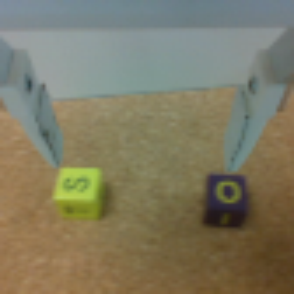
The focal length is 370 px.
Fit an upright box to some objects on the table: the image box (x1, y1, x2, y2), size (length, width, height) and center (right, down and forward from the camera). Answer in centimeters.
purple letter cube: [203, 175, 248, 228], [3.7, 3.4, 3.5], [6.9, 5.0, 33.1] cm
yellow letter cube: [52, 168, 105, 220], [3.9, 3.3, 3.7], [-6.0, 4.4, 33.5] cm

